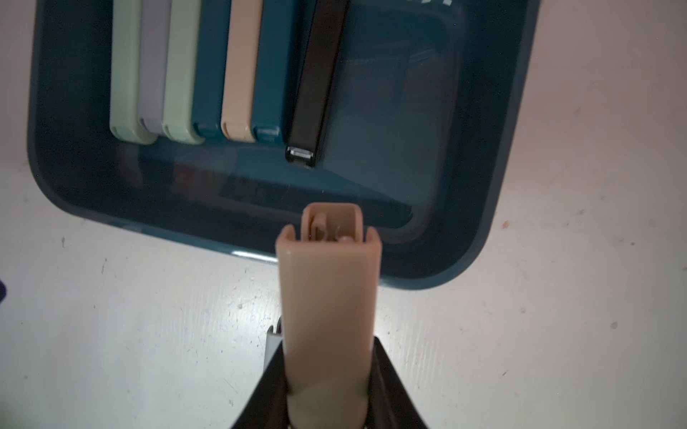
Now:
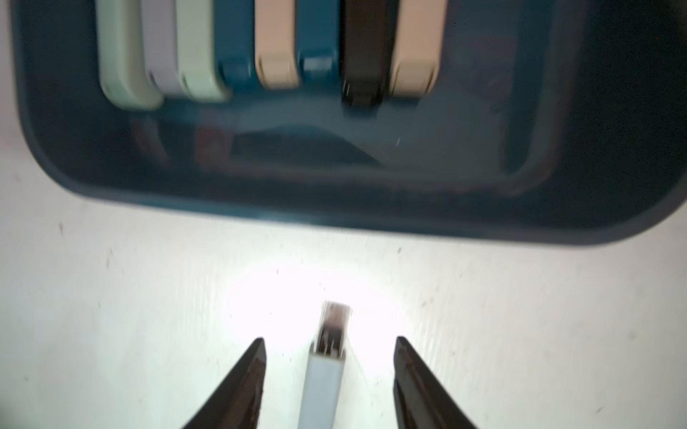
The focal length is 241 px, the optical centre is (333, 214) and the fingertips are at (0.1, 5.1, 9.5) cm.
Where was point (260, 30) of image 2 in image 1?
[225, 106]
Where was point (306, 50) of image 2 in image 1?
[258, 125]
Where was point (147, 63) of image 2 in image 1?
[139, 113]
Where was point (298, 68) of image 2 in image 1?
[252, 133]
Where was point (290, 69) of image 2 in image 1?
[245, 130]
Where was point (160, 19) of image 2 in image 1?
[150, 84]
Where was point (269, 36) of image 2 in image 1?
[232, 111]
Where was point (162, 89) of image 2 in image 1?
[150, 134]
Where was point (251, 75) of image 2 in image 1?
[218, 131]
